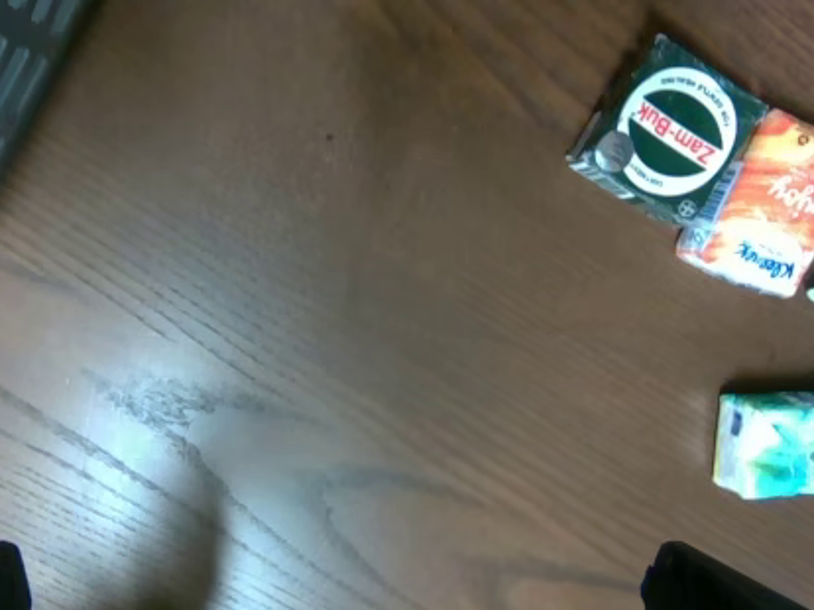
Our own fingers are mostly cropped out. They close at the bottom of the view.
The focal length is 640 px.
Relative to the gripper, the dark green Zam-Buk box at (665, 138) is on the right.
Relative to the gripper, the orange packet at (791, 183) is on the right.
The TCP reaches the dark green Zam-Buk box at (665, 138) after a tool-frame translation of 152 mm right, 34 mm up and 231 mm forward.
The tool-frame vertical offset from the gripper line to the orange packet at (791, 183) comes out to 16 mm up.
